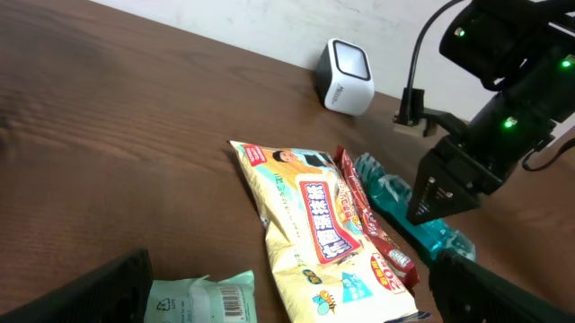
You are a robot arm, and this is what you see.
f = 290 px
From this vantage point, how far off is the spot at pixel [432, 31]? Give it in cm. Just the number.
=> 58.5
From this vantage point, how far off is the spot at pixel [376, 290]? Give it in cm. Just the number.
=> 23.9
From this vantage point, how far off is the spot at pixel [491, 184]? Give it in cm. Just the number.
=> 25.4
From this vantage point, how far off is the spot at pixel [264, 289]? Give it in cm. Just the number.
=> 24.1
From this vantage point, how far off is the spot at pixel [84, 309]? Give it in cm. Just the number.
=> 6.6
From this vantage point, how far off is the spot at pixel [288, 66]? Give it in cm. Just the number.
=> 57.9
